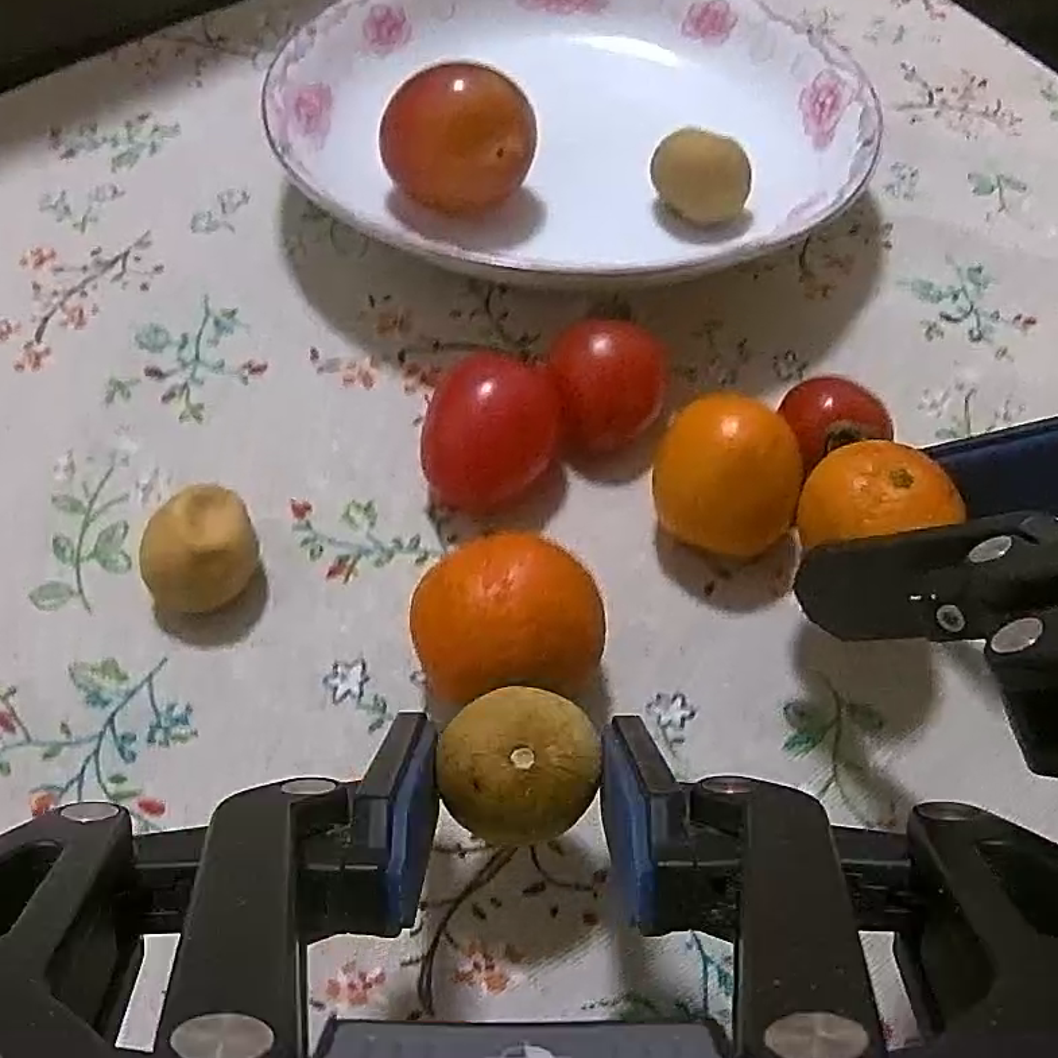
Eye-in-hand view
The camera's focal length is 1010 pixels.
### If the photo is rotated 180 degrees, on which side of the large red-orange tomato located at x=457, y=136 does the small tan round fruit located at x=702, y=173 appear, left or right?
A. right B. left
B

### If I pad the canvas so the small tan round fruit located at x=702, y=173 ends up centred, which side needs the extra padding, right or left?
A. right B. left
A

